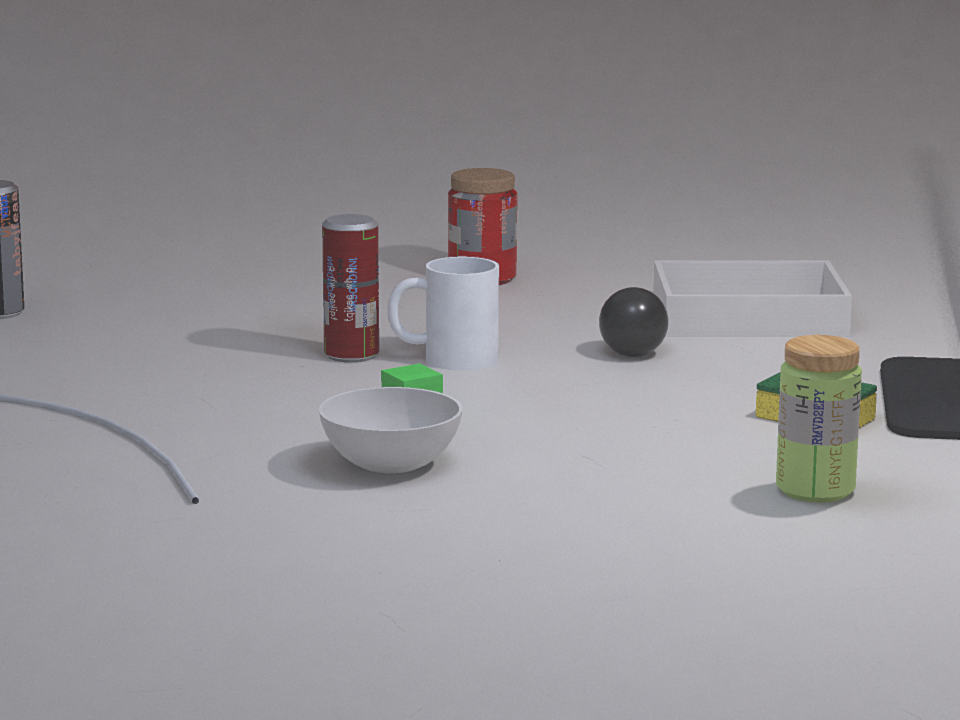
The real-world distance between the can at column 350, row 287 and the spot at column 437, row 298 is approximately 0.08 m.
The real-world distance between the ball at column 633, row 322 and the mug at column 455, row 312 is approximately 0.17 m.
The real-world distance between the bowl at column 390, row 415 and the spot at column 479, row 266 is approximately 0.30 m.
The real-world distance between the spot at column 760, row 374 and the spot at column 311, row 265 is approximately 0.60 m.
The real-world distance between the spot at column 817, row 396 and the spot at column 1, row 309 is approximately 0.92 m.
